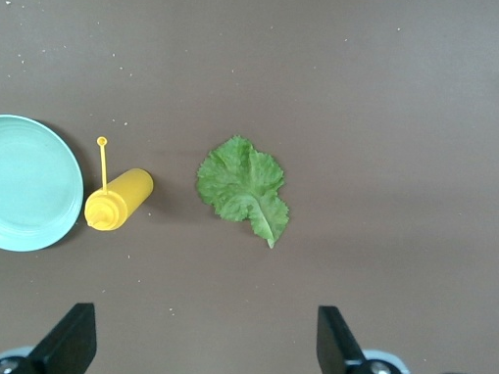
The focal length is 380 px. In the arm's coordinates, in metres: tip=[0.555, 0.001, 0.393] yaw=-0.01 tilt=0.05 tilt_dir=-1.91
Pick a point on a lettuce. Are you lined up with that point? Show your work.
Lettuce: pixel (239, 179)
Where the gripper would land: (228, 174)
Gap right in the picture ≈ 0.016 m
Gap up in the picture ≈ -0.007 m
Picture right, in the arm's axes = (cos(yaw), sin(yaw)) = (cos(-0.01), sin(-0.01)) = (1.000, -0.010)
Picture up, in the arm's axes = (-sin(yaw), cos(yaw)) = (0.010, 1.000)
Move = gap right · picture right + gap up · picture up = 0.016 · (1.000, -0.010) + (-0.007) · (0.010, 1.000) = (0.016, -0.007) m
Goal = tip + move = (0.555, 0.001) + (0.016, -0.007) = (0.571, -0.006) m
Length of the move = √(0.016² + (-0.007)²) = 0.017 m
Lined up (within 0.02 m)? 0.017 < 0.02, so yes
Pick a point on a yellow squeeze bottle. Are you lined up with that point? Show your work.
Yellow squeeze bottle: pixel (111, 205)
Where the gripper would land: (228, 174)
Gap right in the picture ≈ -0.124 m
Gap up in the picture ≈ -0.009 m
Picture right, in the arm's axes = (cos(yaw), sin(yaw)) = (cos(-0.01), sin(-0.01)) = (1.000, -0.010)
Picture up, in the arm's axes = (-sin(yaw), cos(yaw)) = (0.010, 1.000)
Move = gap right · picture right + gap up · picture up = -0.124 · (1.000, -0.010) + (-0.009) · (0.010, 1.000) = (-0.124, -0.008) m
Goal = tip + move = (0.555, 0.001) + (-0.124, -0.008) = (0.431, -0.007) m
Length of the move = √((-0.124)² + (-0.008)²) = 0.124 m
Lined up (within 0.02 m)? 0.124 ≥ 0.02, so no
